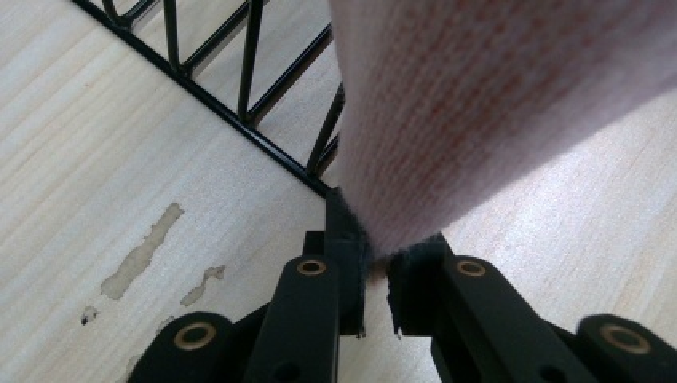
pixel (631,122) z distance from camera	137 mm
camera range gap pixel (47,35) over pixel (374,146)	68 mm
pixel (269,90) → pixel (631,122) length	143 mm
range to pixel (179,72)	130 mm
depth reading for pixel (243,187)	128 mm
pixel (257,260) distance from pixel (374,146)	74 mm
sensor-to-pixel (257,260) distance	124 mm
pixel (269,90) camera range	131 mm
